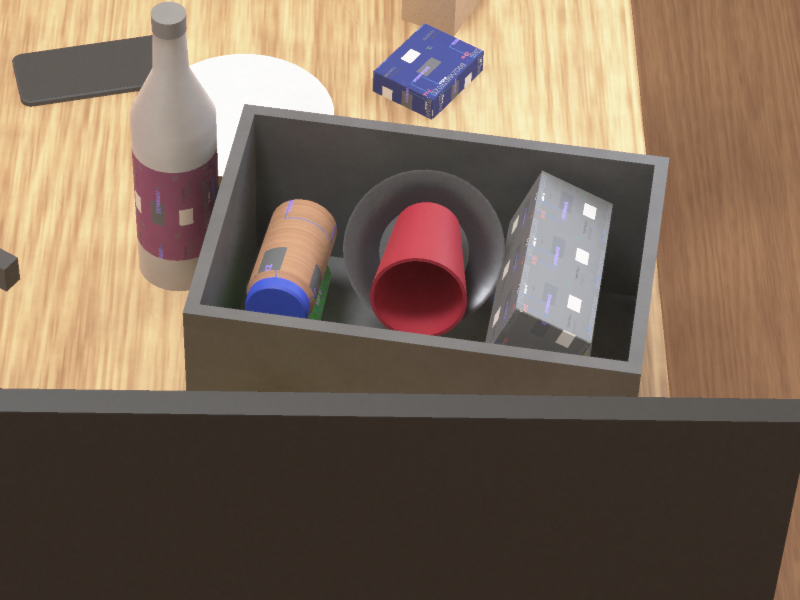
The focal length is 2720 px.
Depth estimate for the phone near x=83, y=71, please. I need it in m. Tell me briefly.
The phone near x=83, y=71 sits 2.69 meters from the camera.
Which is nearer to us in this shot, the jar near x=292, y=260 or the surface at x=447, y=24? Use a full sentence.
Between the jar near x=292, y=260 and the surface at x=447, y=24, the lens is nearest to the jar near x=292, y=260.
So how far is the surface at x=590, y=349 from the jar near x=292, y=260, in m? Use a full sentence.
The Euclidean distance from the surface at x=590, y=349 to the jar near x=292, y=260 measures 0.27 meters.
